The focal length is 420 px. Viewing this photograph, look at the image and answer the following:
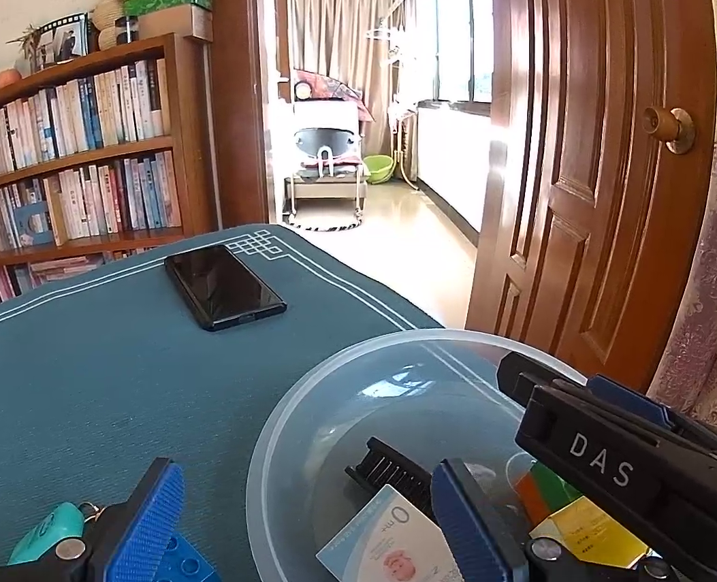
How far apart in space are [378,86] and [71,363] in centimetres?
474.8

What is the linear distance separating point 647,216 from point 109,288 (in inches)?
31.24

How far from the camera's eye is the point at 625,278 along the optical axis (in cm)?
64.9

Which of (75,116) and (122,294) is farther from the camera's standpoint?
(75,116)

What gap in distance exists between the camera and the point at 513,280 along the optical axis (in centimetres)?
116.3

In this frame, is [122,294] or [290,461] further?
[122,294]

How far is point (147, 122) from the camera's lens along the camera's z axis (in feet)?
2.984

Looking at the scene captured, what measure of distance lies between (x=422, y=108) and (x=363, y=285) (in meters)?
4.257

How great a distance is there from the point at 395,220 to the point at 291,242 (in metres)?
2.844

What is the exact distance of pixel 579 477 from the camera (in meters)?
0.090

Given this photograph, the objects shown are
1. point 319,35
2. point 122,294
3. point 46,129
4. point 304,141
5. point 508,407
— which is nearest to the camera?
point 508,407

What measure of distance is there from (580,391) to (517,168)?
112.7cm

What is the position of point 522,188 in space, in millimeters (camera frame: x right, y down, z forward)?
(460, -294, 1087)

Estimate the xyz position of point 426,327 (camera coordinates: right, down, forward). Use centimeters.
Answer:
(5.9, 3.0, 35.8)

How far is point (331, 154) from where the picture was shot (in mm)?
2875

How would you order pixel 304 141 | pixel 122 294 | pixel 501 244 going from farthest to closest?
pixel 304 141
pixel 501 244
pixel 122 294

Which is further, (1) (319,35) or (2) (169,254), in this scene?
(1) (319,35)

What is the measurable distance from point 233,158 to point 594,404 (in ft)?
3.898

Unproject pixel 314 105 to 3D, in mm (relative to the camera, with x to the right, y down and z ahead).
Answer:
(-412, -1988, 4145)

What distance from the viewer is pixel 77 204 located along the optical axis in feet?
3.163

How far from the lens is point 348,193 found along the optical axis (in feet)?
10.547

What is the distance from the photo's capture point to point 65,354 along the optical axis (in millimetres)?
287

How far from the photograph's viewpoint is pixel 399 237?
2944 mm
